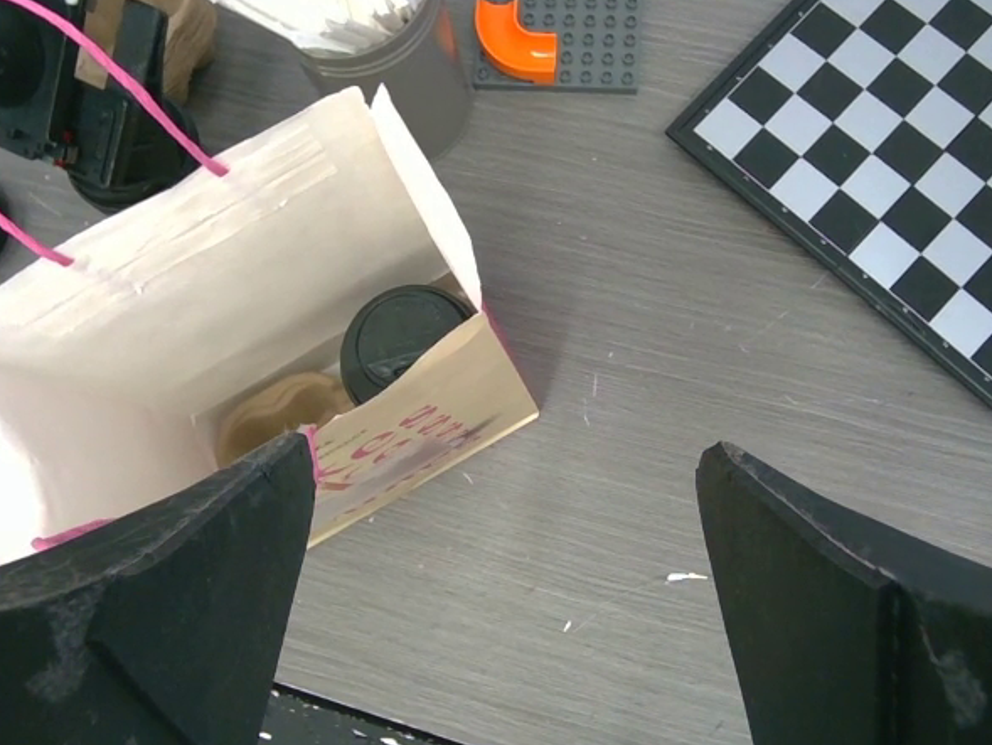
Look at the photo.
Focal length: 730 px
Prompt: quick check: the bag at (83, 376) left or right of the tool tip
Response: left

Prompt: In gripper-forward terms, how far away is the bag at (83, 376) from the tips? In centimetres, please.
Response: 15.1

